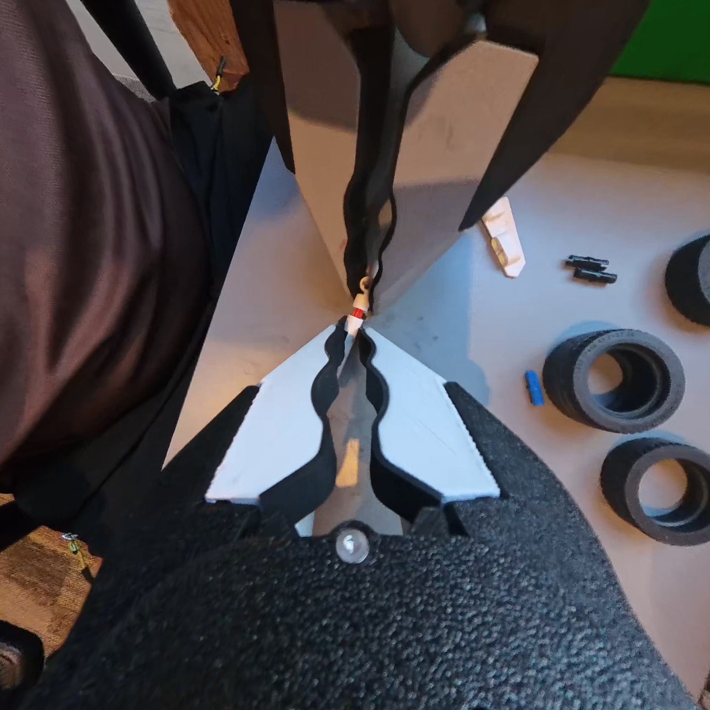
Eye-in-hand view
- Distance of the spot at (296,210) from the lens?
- 0.162 meters
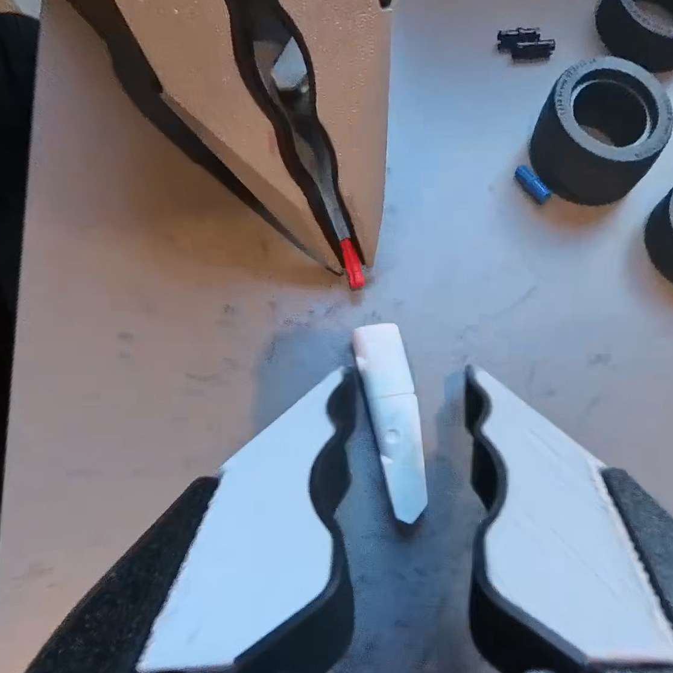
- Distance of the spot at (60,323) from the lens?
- 0.169 meters
